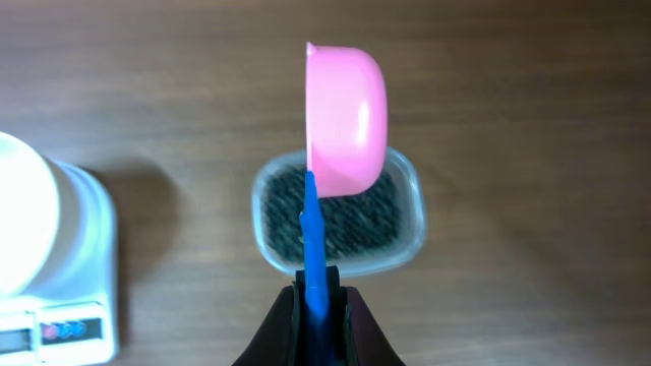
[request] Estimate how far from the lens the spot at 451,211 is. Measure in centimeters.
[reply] 38.6 cm, roughly.
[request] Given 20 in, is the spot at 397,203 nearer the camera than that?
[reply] Yes
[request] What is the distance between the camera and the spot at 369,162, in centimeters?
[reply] 14.0 cm from the camera.
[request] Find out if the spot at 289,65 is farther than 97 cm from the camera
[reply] No
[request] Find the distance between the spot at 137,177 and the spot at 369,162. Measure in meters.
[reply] Somewhere around 0.349 m.
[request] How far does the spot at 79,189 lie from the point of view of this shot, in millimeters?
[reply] 339 mm from the camera.
